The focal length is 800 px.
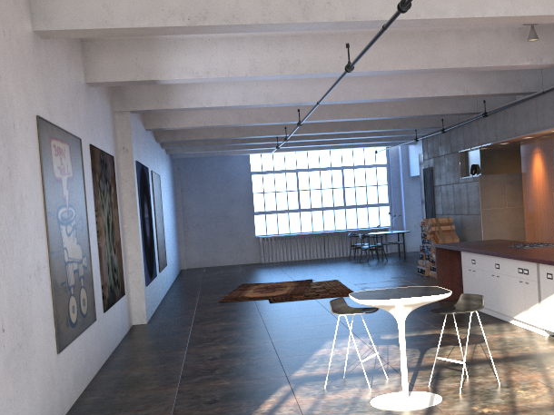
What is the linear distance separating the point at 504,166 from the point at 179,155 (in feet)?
37.2

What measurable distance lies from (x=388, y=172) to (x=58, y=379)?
67.8ft

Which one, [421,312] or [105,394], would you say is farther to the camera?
[421,312]

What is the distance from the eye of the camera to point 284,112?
16372mm

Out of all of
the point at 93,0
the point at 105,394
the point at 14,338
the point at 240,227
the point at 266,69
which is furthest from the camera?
the point at 240,227

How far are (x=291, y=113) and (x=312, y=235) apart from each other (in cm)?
1070

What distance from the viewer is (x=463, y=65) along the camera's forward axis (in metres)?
10.8

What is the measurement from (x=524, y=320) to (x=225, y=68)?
4974 mm

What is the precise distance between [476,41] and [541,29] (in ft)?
3.10

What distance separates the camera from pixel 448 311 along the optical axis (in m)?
7.16

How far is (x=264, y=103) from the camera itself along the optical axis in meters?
13.5

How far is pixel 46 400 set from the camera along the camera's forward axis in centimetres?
675

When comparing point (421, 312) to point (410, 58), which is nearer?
point (410, 58)

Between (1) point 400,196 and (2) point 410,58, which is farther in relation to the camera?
(1) point 400,196

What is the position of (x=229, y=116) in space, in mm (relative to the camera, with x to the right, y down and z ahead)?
(-935, -1801, 16296)

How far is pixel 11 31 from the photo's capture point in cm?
667

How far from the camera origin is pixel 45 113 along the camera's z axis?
7745mm

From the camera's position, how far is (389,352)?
29.9 ft

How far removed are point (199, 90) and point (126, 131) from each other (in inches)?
53.0

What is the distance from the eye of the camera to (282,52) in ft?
34.7

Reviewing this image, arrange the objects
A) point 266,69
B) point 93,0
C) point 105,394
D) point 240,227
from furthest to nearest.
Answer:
1. point 240,227
2. point 266,69
3. point 105,394
4. point 93,0

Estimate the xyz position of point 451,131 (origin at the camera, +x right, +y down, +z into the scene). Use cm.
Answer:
(393, -172, 1792)

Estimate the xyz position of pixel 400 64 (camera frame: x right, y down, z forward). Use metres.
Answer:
(1.64, -1.89, 10.69)
